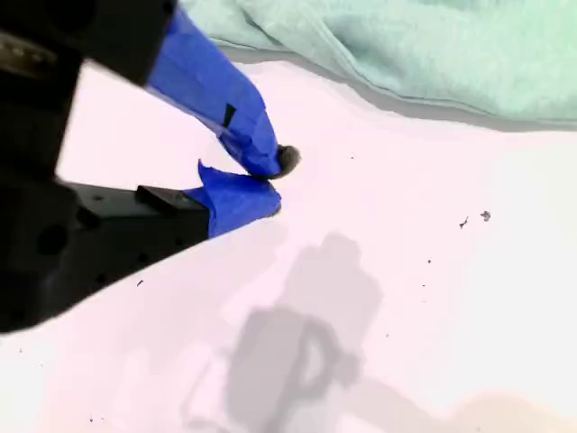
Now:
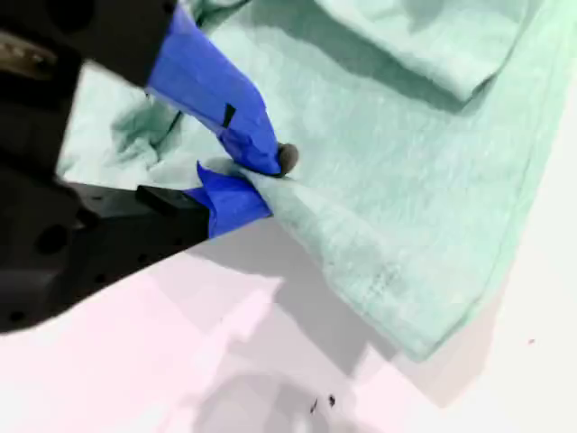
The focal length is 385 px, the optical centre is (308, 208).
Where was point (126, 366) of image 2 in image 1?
[254, 254]
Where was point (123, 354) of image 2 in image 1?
[249, 243]
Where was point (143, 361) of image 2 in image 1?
[270, 249]
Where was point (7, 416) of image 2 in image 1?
[143, 294]
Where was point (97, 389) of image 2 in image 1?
[228, 272]
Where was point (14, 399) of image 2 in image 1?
[148, 280]
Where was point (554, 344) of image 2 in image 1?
out of view
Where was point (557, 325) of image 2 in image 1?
out of view
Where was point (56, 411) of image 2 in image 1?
[190, 290]
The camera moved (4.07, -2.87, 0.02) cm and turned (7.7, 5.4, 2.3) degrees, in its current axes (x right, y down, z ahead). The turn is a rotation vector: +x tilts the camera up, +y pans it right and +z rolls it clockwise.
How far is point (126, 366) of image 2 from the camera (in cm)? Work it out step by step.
Match in image 1: (254, 254)
Lens distortion: too large to triangulate
Depth ≈ 18.3 cm
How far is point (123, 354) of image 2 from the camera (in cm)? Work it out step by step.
Match in image 1: (249, 243)
Lens distortion: too large to triangulate
Depth ≈ 18.7 cm
